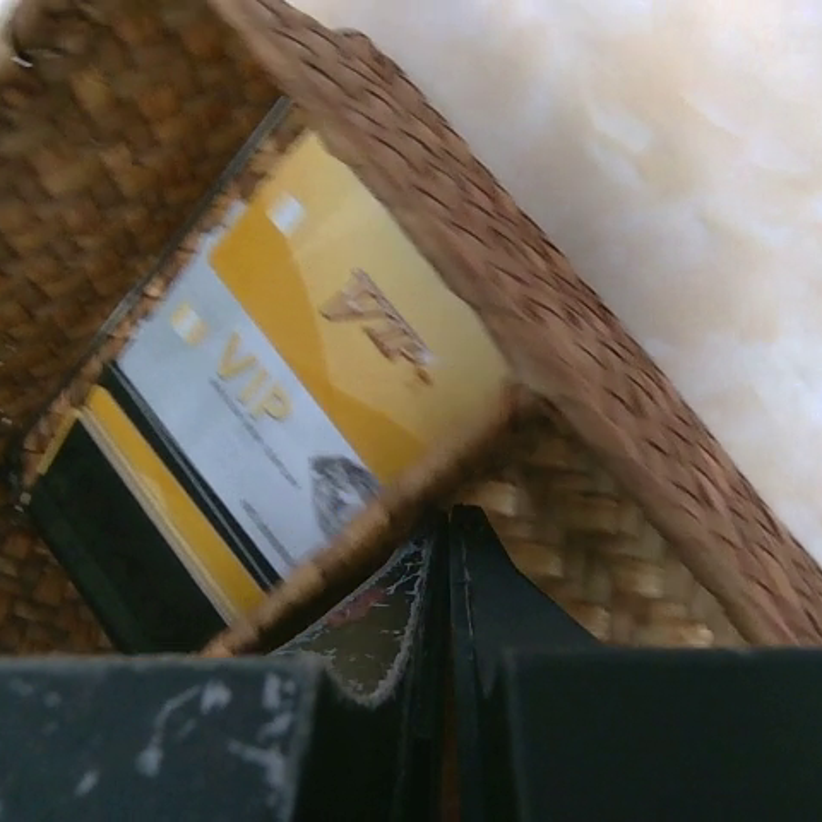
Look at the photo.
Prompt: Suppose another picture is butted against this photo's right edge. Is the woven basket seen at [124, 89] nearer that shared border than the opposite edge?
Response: No

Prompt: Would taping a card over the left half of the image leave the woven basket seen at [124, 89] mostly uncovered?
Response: No

